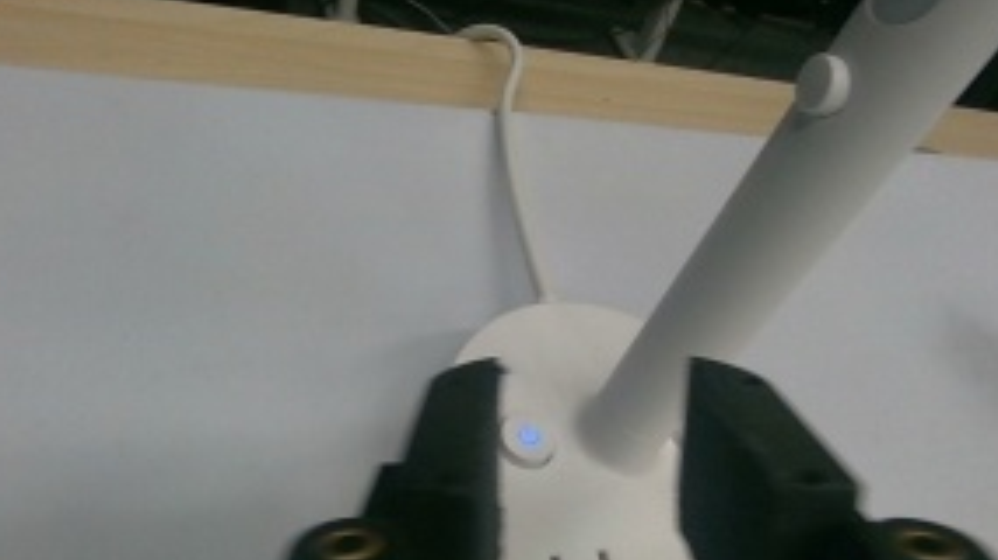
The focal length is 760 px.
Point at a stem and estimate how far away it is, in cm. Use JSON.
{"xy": [765, 218], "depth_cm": 14.5}
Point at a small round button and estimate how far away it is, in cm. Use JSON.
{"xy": [530, 432], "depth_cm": 20.1}
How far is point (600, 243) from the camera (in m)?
0.314
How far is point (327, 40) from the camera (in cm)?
38.1
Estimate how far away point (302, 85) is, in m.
0.353
